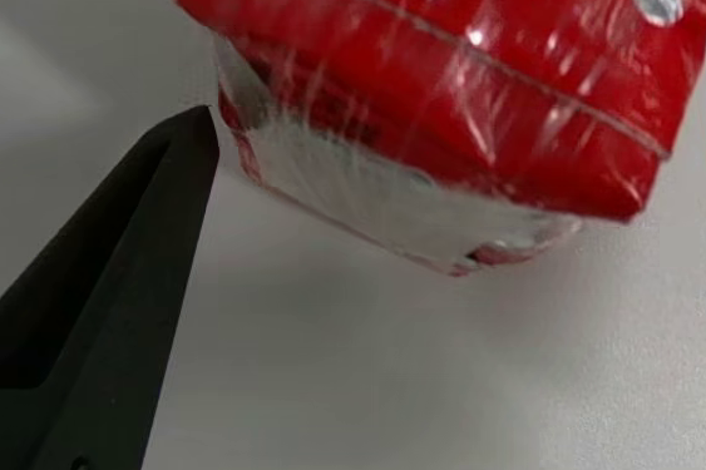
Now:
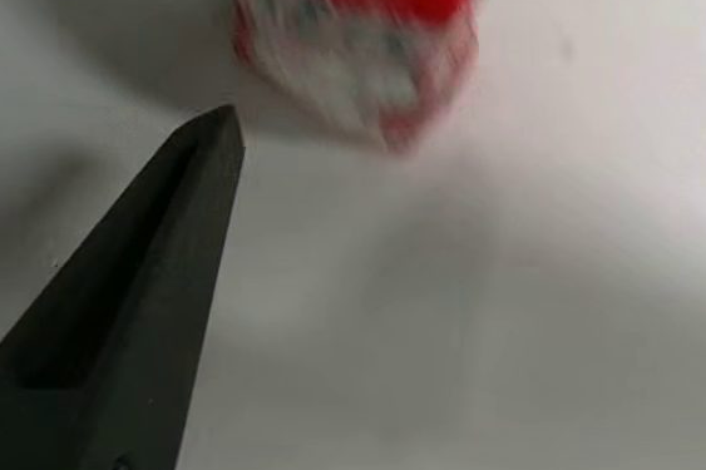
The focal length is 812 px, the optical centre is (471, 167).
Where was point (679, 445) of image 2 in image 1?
out of view
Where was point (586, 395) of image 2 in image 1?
out of view
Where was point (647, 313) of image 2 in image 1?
out of view
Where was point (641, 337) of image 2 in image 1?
out of view
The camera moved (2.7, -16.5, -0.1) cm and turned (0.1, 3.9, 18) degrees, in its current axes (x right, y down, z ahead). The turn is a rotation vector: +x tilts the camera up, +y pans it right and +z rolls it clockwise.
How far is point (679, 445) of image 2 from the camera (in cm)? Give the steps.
Match in image 1: out of view, so can't triangulate
Depth by eye ~ 19.3 cm
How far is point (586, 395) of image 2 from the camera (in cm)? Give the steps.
Match in image 1: out of view, so can't triangulate
Depth by eye ~ 19.2 cm
